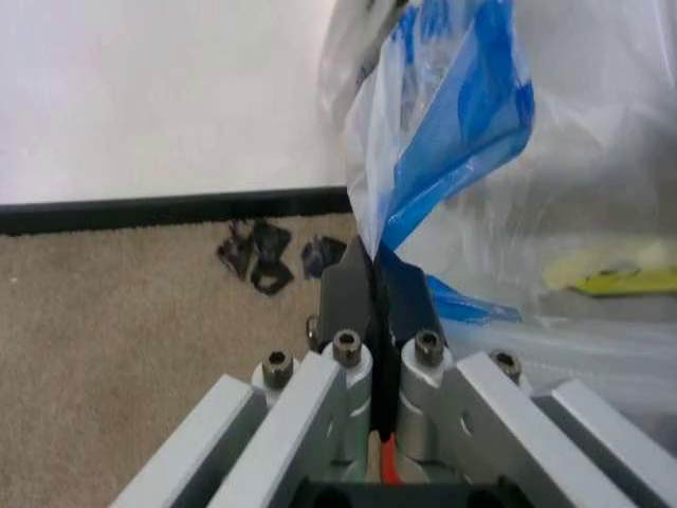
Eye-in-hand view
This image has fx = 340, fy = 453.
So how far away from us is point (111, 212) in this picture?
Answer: Point (111, 212) sits about 56.1 cm away.
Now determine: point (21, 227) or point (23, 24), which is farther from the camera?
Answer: Farther: point (21, 227)
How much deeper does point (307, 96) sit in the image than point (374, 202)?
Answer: My estimate is 34.5 cm.
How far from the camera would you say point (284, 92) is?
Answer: About 46.9 cm from the camera.
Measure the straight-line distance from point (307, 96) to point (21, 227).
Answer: That's roughly 48.8 cm.
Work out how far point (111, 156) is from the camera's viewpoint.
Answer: I'd estimate 49.1 cm.
